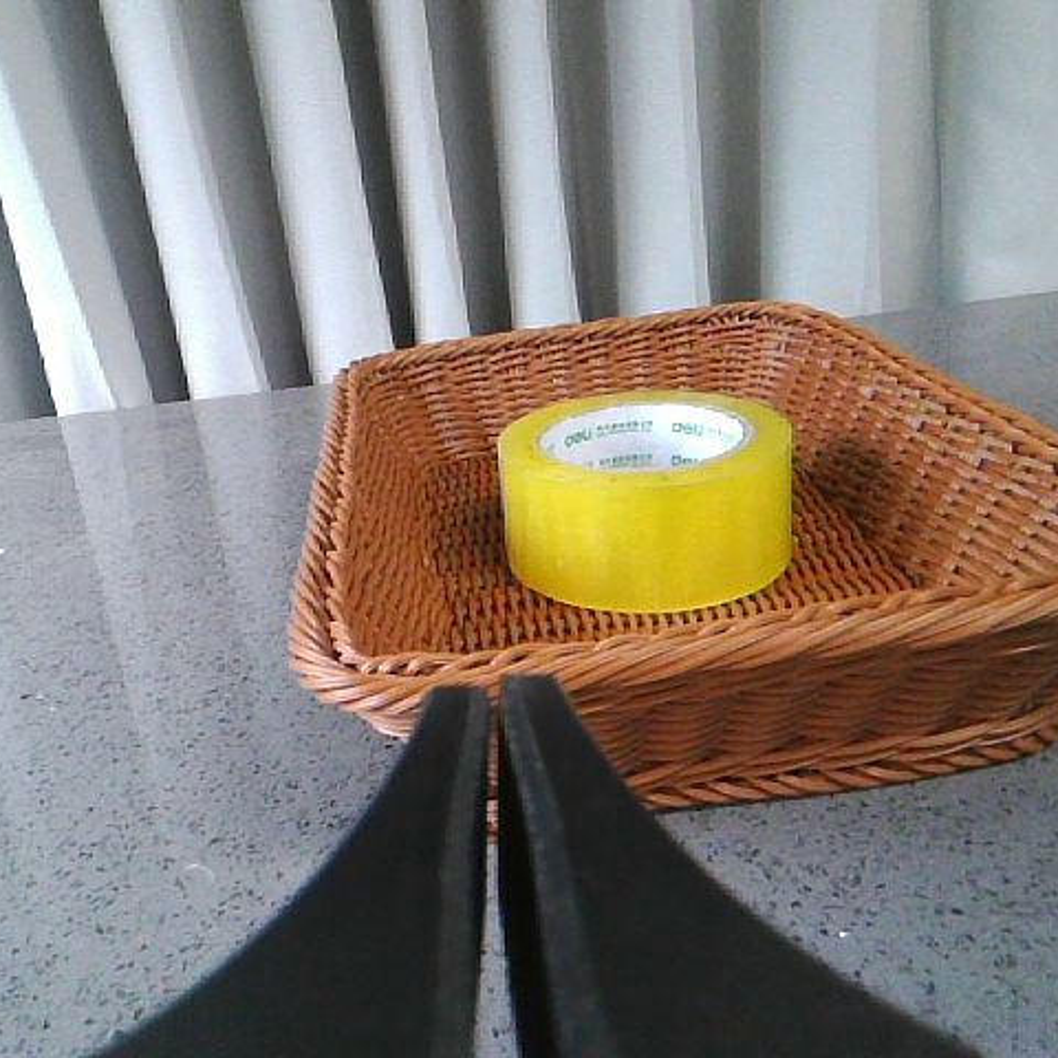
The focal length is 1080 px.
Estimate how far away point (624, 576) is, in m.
0.369
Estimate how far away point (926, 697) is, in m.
0.271
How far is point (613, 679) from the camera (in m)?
0.240
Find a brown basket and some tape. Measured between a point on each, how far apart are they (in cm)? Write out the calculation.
Brown basket: at (984, 556), depth ≈ 35.2 cm
Tape: at (646, 497), depth ≈ 35.7 cm
Difference in the image plane ≈ 11.0 cm
Depth difference = 35.7 - 35.2 = 0.5 cm
Total distance = √(difference in the image plane² + depth difference²) = √(11.0² + 0.5²) = 11.0 cm
